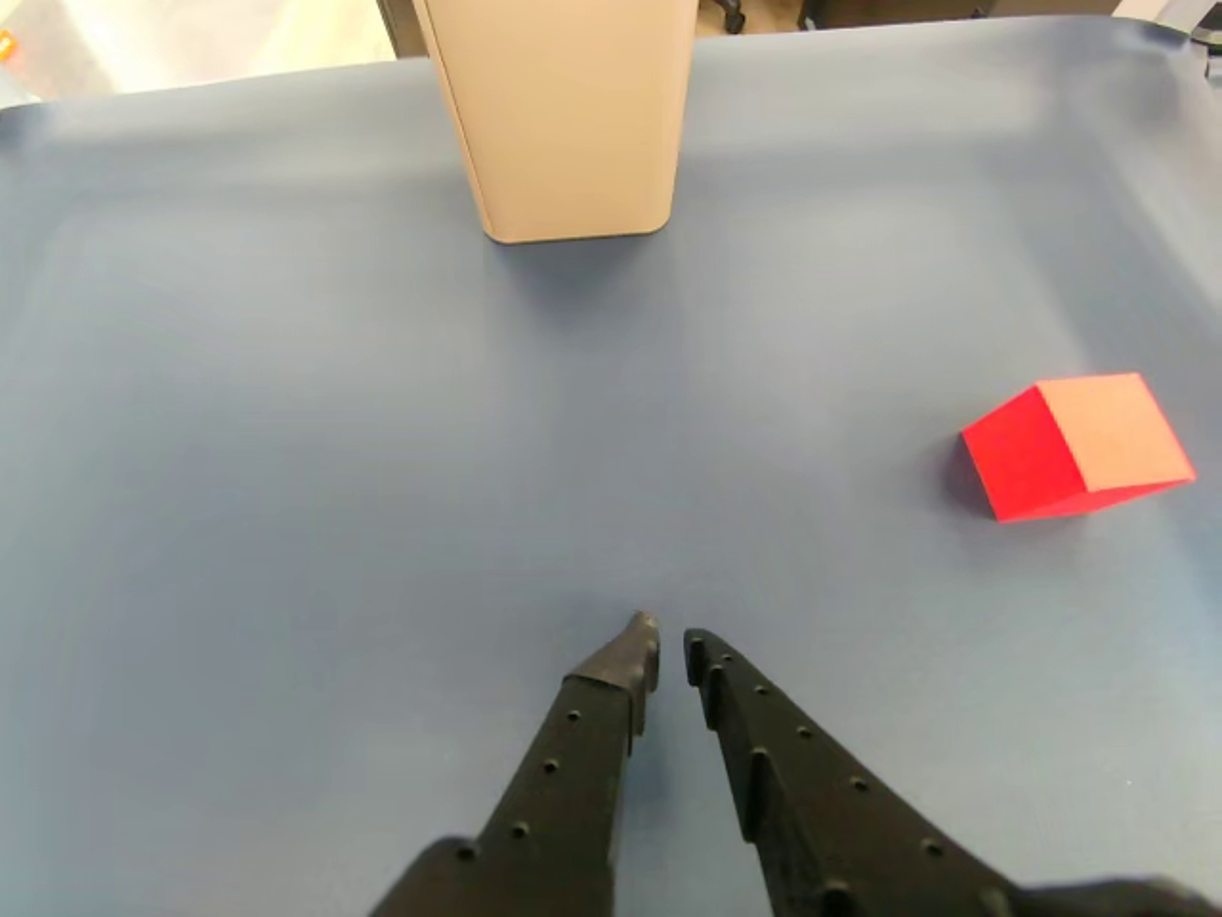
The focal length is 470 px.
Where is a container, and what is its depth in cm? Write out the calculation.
Position in the image: (564, 113)
Opposite edges: (455, 122), (682, 122)
Size in the image = 682 - 455 = 227 px
Real size ≈ 7.2 cm
Distance = focal length · real size / size in the image = 470 · 7.2 / 227 = 14.9 cm
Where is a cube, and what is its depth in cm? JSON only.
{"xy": [1074, 444], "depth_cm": 11.6}
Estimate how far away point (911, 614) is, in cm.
13.5
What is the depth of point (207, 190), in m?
0.201
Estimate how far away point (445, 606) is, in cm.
14.1
